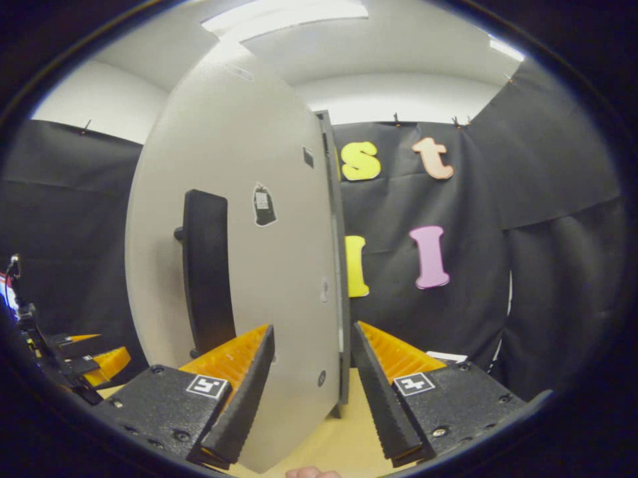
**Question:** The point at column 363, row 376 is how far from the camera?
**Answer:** Maybe 10 centimeters.

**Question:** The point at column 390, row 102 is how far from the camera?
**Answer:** Maybe 119 centimeters.

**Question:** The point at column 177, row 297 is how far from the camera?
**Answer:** Maybe 14 centimeters.

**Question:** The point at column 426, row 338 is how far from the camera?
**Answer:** Maybe 85 centimeters.

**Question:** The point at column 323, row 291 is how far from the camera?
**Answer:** Maybe 41 centimeters.

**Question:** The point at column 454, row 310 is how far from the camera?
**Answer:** Maybe 84 centimeters.

